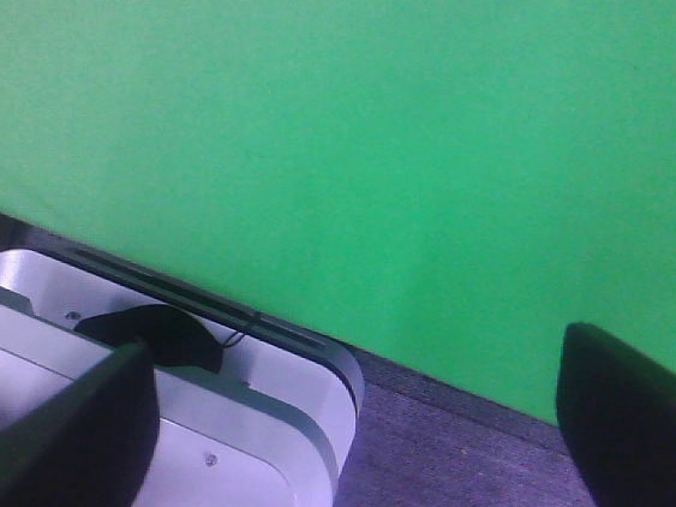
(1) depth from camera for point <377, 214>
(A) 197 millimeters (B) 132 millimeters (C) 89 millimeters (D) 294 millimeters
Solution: (D) 294 millimeters
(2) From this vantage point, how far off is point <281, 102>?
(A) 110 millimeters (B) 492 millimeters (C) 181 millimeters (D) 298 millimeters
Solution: (D) 298 millimeters
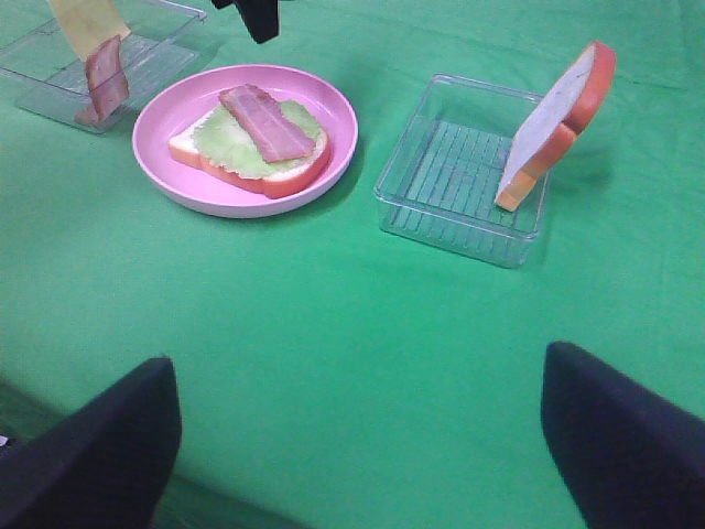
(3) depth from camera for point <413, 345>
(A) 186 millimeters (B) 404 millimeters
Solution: (B) 404 millimeters
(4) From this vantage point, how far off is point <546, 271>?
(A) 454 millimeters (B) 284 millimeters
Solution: (A) 454 millimeters
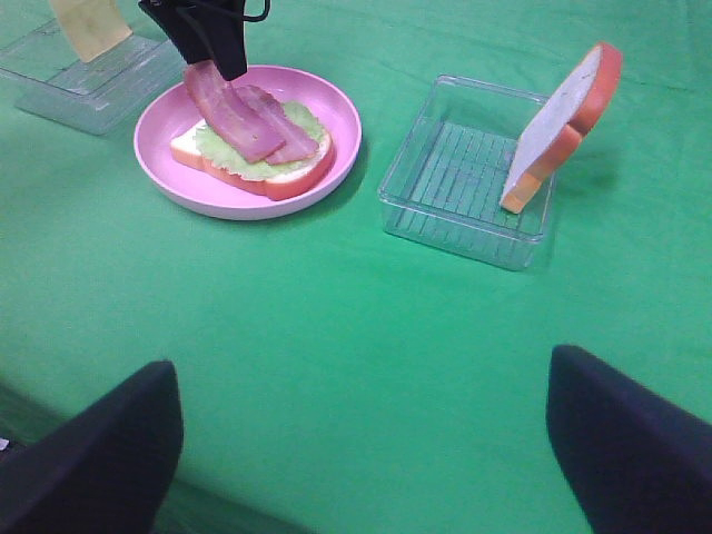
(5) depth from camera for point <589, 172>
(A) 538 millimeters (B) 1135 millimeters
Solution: (A) 538 millimeters
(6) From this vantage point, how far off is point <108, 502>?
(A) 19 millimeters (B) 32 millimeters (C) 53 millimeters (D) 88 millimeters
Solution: (D) 88 millimeters
